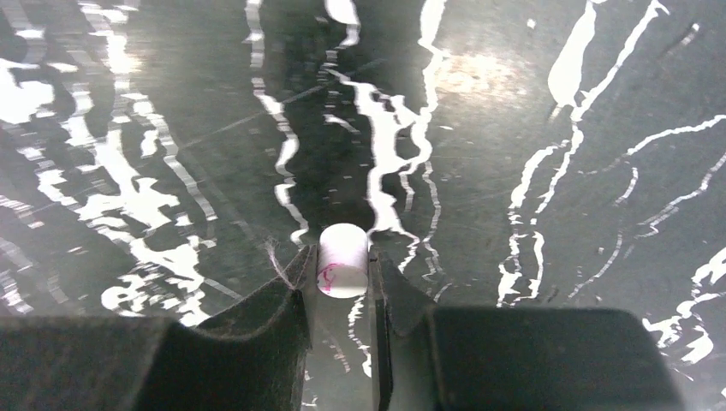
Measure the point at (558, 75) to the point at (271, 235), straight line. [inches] About 4.8in.
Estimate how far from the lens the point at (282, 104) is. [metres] About 0.121m.
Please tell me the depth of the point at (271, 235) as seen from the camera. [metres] About 0.159m.
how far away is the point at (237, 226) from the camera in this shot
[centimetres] About 15.7cm.
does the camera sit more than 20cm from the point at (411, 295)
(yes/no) No.
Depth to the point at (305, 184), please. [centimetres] About 14.1cm.
